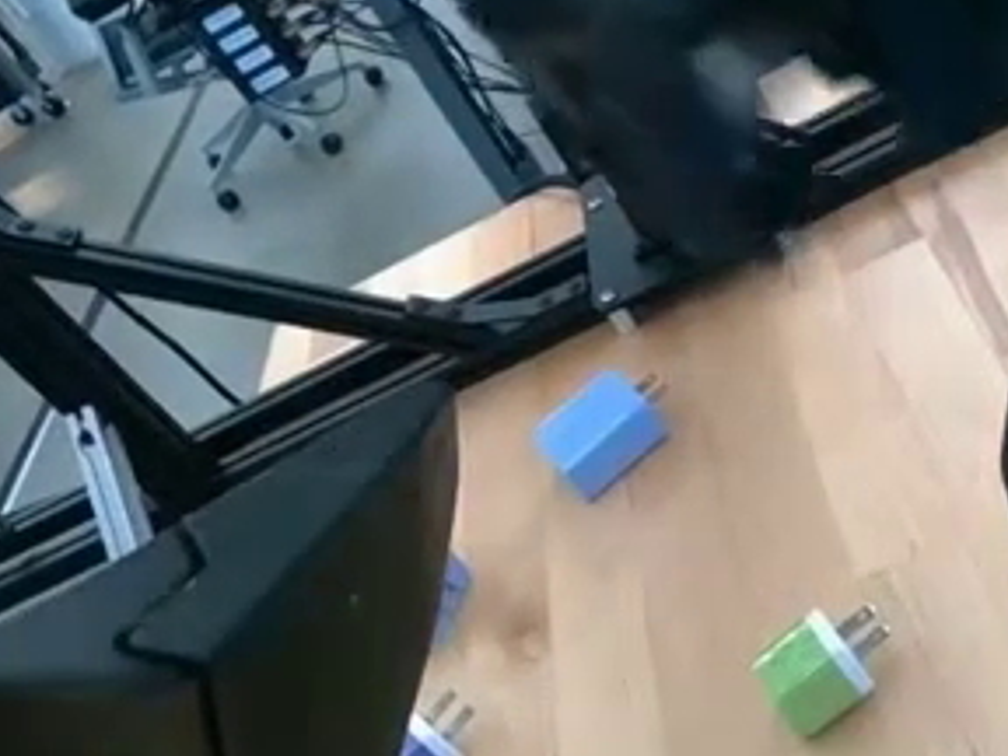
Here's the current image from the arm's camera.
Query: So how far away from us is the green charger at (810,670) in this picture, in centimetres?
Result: The green charger at (810,670) is at a depth of 40.9 centimetres.
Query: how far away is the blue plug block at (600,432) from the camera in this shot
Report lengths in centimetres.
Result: Relative to the camera, the blue plug block at (600,432) sits at a depth of 56.7 centimetres.
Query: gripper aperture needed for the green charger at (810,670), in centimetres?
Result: The real width of the green charger at (810,670) is roughly 3.5 centimetres.
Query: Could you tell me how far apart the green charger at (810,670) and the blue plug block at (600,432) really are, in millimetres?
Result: As the crow flies, the green charger at (810,670) to the blue plug block at (600,432) is 187 millimetres.
